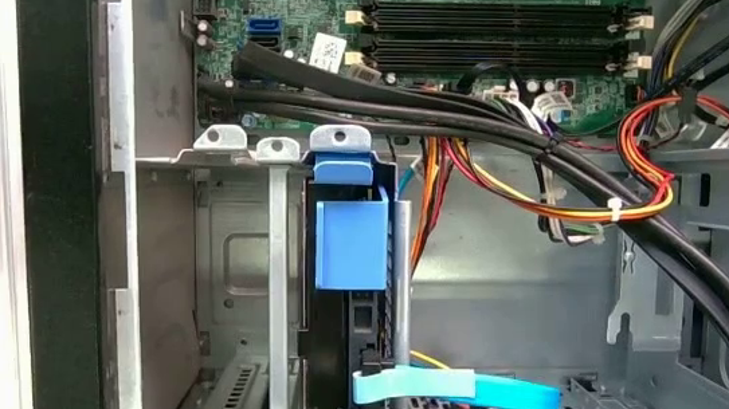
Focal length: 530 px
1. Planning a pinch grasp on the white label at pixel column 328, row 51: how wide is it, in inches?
0.5 in.
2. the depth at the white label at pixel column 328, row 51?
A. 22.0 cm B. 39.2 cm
A
